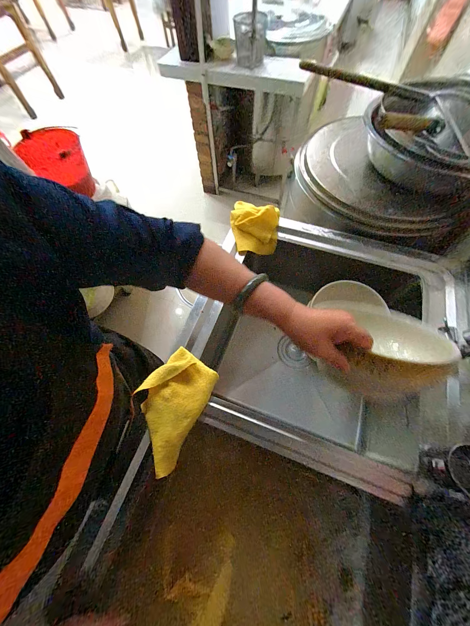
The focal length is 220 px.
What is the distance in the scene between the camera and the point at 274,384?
2.215 ft

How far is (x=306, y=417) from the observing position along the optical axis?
2.071ft

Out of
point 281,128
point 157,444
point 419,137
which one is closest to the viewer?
point 157,444

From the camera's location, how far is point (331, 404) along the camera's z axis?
0.63 meters

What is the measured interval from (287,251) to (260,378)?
15.44 inches

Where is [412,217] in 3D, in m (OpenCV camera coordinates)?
(0.470, -0.253, 0.584)

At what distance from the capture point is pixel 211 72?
1.21 meters

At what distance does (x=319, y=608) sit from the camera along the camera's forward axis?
44.1cm

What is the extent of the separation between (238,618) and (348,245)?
88.6 cm

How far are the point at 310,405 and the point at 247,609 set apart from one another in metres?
0.44

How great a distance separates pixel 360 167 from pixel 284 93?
1.14 m

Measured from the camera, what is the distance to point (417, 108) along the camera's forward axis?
0.57 meters

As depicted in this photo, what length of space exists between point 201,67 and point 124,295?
1.32 meters

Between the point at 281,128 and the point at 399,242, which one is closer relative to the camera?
the point at 399,242

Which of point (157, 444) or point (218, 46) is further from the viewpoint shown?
point (218, 46)

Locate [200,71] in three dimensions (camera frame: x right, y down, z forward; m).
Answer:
(-0.183, -1.293, 1.181)

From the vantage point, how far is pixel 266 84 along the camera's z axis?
126.4cm

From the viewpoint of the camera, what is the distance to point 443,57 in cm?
143.4

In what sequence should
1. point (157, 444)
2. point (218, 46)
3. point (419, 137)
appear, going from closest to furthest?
point (157, 444) < point (419, 137) < point (218, 46)

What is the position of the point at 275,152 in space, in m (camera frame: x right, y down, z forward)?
(0.329, -1.303, 1.789)

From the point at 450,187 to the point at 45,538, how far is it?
90.5 centimetres

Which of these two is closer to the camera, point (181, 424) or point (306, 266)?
point (181, 424)

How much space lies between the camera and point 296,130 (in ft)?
5.38
